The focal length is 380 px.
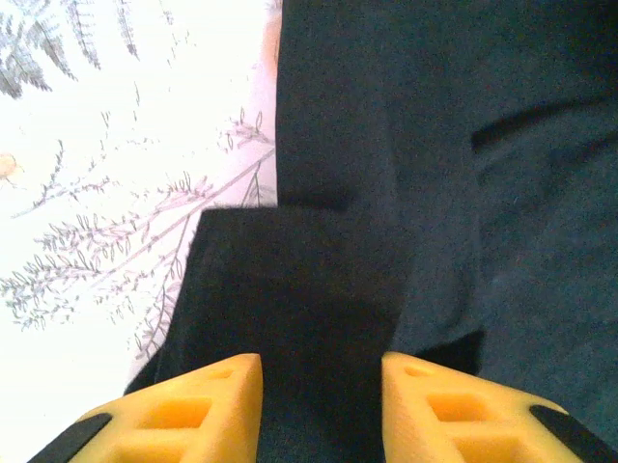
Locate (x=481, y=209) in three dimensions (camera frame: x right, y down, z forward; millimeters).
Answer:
(77, -10, 170)

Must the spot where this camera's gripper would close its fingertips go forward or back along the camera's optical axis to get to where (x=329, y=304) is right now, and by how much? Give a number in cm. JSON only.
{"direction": "forward", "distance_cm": 2.6}

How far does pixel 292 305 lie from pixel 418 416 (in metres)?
0.068

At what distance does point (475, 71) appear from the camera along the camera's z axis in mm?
173

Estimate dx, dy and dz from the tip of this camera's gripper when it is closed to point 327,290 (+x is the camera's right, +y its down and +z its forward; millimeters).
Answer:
(3, -16, 27)

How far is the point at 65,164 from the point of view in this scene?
0.172 m

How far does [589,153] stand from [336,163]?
0.119 m

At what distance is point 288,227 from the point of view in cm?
13.1

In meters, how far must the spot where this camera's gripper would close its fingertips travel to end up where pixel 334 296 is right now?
0.030

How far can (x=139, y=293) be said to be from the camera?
0.554 ft

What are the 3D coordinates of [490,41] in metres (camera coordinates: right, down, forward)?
(0.083, -0.089, 0.174)

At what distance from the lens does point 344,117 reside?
156mm

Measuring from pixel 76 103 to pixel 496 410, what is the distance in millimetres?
201

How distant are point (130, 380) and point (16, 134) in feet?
0.412

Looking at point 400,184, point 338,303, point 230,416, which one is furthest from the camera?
point 400,184

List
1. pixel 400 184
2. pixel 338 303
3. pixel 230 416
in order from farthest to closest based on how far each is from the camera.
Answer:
pixel 400 184, pixel 338 303, pixel 230 416

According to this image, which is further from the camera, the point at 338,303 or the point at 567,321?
the point at 567,321

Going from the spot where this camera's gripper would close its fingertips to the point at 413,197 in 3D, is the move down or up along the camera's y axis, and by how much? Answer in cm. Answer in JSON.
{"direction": "up", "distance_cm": 4.9}

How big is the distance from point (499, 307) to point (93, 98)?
0.208 metres

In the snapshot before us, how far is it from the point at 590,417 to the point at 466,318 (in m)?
0.065

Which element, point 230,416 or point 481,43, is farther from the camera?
point 481,43

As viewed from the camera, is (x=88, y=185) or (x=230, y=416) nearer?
(x=230, y=416)

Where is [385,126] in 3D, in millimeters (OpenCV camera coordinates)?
(31, -45, 161)

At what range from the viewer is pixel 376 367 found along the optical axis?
11.1cm

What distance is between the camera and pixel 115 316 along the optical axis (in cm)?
16.9

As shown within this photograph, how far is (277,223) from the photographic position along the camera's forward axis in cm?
13.4

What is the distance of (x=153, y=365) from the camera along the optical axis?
6.53 inches
